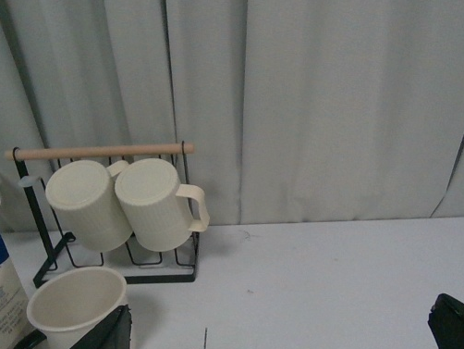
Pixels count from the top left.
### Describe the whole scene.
A white table stands in front of a pale grey curtain. On its left side, a black wire rack with a wooden bar holds two white mugs, and another white cup is in front of it. Dark gripper tips show at the bottom of the view, and most of the table's right side is empty.

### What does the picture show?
Two white mugs sit in a black wire rack on a white table, with another white cup in front of them and a curtain behind.

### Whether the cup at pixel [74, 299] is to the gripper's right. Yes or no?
no

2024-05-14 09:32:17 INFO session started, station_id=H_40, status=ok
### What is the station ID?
H_40

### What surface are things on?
A white tabletop

